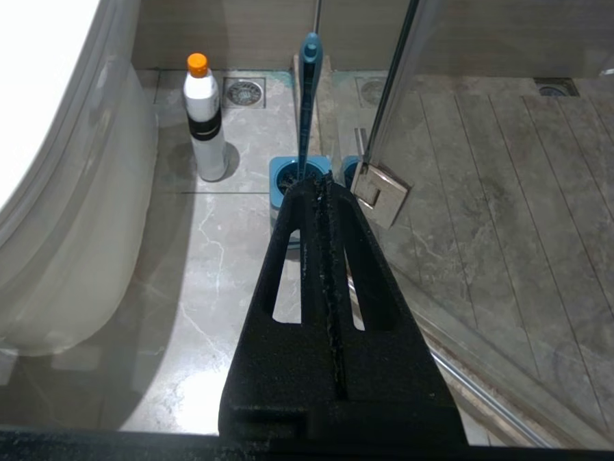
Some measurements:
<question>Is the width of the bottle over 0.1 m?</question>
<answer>No</answer>
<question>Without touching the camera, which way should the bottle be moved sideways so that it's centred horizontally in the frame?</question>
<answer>right</answer>
